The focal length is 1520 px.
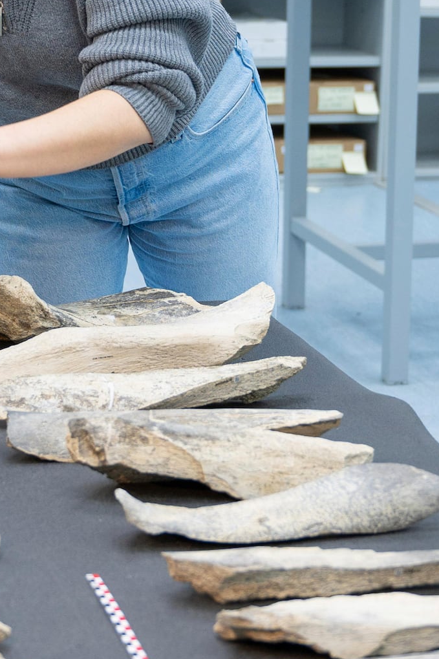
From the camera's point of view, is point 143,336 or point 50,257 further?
point 50,257

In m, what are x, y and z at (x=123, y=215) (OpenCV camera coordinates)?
(-0.13, -0.15, 2.00)

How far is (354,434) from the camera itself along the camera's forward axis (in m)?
1.45

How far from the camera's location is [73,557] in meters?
1.17

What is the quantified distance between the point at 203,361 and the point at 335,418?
0.20m

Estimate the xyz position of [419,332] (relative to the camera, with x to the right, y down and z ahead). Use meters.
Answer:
(0.55, 0.01, 4.19)

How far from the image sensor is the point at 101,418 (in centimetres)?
132

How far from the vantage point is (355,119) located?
595cm

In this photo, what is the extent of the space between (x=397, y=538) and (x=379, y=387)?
2.55 metres

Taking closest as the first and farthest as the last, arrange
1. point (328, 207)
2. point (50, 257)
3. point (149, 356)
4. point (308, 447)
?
1. point (308, 447)
2. point (149, 356)
3. point (50, 257)
4. point (328, 207)

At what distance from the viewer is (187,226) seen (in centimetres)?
203

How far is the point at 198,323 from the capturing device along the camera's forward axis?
1.62 m

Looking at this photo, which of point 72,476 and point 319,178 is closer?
point 72,476

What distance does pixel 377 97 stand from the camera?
5961 millimetres

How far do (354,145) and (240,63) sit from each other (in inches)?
156

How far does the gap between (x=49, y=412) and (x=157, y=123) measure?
43cm

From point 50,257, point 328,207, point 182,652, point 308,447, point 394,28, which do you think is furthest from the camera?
point 328,207

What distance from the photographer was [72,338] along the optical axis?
1.55 metres

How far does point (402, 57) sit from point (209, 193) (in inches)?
67.7

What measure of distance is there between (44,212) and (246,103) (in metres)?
0.32

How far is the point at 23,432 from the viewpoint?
4.48 feet

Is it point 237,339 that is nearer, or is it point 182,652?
point 182,652

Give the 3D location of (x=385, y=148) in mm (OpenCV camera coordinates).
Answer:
(639, -700, 5896)
